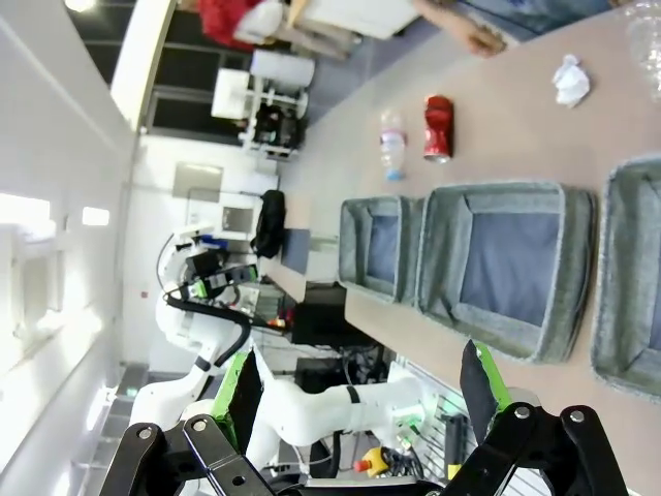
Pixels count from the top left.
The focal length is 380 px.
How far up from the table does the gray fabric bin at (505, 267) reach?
It stands 8.5 cm high.
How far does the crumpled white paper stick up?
Its top is 4.8 cm up.
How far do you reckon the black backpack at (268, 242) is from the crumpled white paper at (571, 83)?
About 208.5 cm, straight-line.
